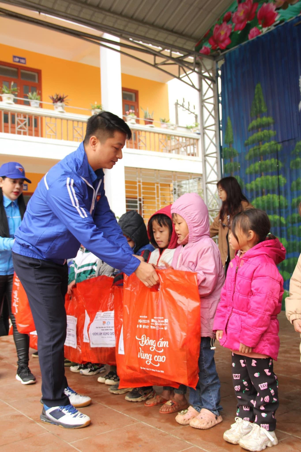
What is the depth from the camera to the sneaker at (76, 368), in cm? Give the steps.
Edge pixels: (70, 366), (83, 367)
Actual size across the view ≈ 11.6 cm
Size in the image = √((83 − 70)² + (367 − 366)²) = 13 px
Focal length ≈ 430 px
Depth = focal length × actual size / size in the image = 430 × 11.6 / 13 = 383.7 cm
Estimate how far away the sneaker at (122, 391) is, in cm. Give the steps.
Edge pixels: (110, 385), (130, 391)
Actual size across the view ≈ 14.4 cm
Size in the image = √((130 − 110)² + (391 − 385)²) = 21 px
Depth = focal length × actual size / size in the image = 430 × 14.4 / 21 = 294.9 cm
